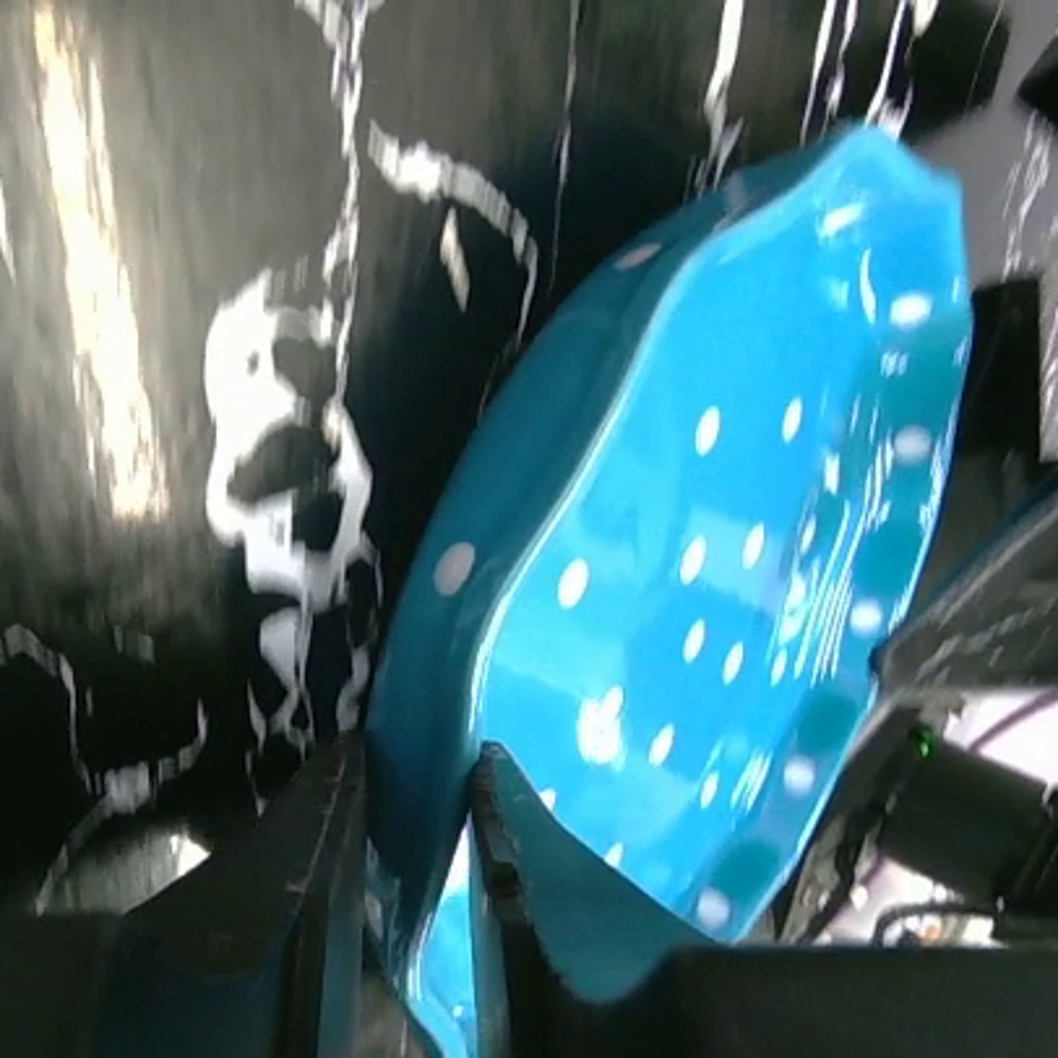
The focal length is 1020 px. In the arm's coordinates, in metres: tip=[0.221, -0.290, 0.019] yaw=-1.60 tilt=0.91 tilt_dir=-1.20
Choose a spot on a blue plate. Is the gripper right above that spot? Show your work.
Blue plate: at (681, 527)
Where the gripper would land: (364, 735)
Gap right in the image: about 0.077 m
Gap up in the image: about 0.010 m
Image right, in the arm's axes = (cos(yaw), sin(yaw)) = (cos(-1.60), sin(-1.60)) = (-0.029, -1.000)
Image up, in the arm's axes = (-sin(yaw), cos(yaw)) = (1.000, -0.029)
Move = gap right * image right + gap up * image up = 0.077 * (-0.029, -1.000) + 0.010 * (1.000, -0.029) = (0.008, -0.077) m
Target = tip + move = (0.221, -0.290) + (0.008, -0.077) = (0.229, -0.367) m
Length of the move = sqrt(0.008^2 + (-0.077)^2) = 0.077 m
Lined up (within 0.02 m)? 0.077 >= 0.02, so no
